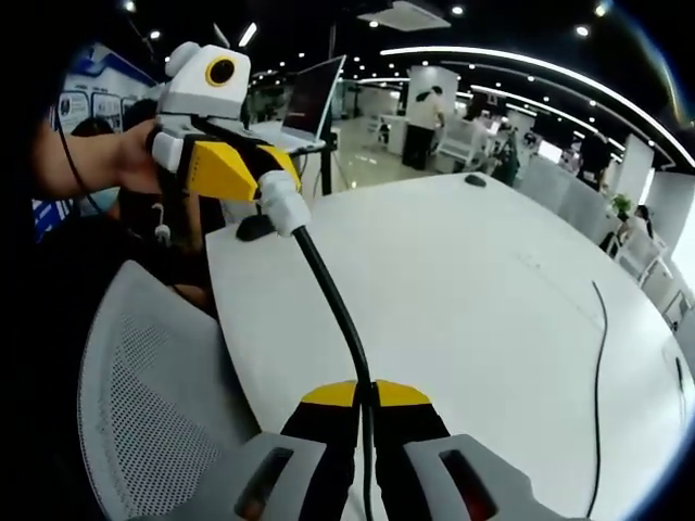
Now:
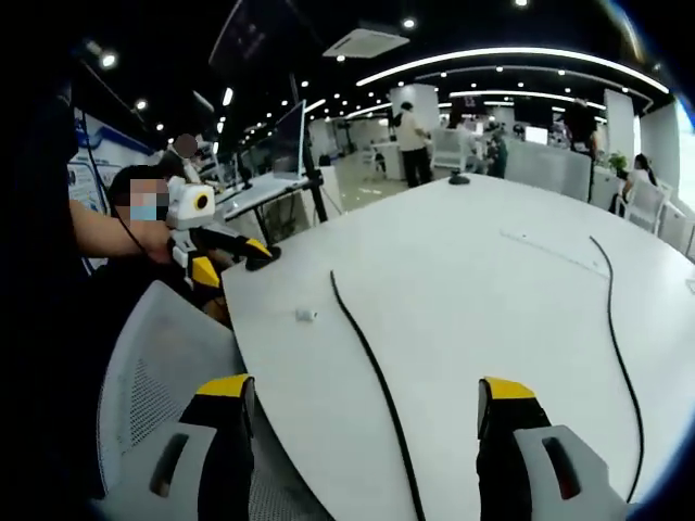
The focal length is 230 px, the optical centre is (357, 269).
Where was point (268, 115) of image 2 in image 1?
[281, 64]
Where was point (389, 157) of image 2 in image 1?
[394, 131]
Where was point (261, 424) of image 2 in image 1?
hidden
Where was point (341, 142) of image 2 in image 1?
[347, 105]
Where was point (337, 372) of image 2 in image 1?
hidden
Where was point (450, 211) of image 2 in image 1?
[466, 214]
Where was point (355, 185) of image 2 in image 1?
[353, 150]
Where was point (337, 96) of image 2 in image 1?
[356, 59]
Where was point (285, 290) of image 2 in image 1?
[283, 275]
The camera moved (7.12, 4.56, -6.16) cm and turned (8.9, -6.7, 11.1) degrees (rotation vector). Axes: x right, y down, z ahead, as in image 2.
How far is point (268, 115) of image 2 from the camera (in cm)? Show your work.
Match in image 1: (281, 64)
Lens distortion: too large to triangulate
Estimated depth ≈ 434.2 cm
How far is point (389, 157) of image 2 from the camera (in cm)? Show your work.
Match in image 1: (394, 131)
Lens distortion: too large to triangulate
Estimated depth ≈ 399.9 cm
